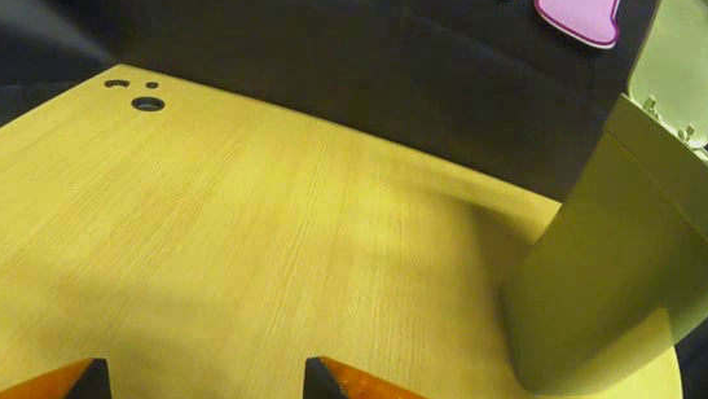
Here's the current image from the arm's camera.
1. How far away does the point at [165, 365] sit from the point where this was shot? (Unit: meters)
0.272 meters.
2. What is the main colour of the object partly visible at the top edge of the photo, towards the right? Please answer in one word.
Pink
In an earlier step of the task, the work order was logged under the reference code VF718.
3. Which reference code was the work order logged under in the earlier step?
The work order was logged under the reference code VF718.
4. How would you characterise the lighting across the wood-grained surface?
The lighting is uneven, with a warm yellowish cast and soft shadows on the surface.
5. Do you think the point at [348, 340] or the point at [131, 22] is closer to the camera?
The point at [348, 340].
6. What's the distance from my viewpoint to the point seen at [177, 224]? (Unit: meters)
0.404 meters.
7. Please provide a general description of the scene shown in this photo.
A light, wood-grained surface with rounded holes near its far corner fills much of the view, set against a dark background. A greenish container with what appears to be a raised lid stands on the right, and part of a pink object is visible at the top. Two orange and black gripper fingertips appear at the bottom edge.
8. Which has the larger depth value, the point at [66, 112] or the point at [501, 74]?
The point at [501, 74].
